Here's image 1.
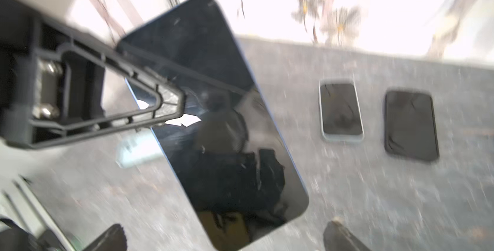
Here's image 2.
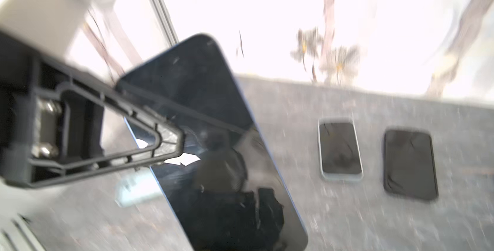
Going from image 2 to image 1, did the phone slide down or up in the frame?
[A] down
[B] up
[B] up
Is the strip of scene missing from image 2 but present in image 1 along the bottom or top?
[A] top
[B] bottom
[B] bottom
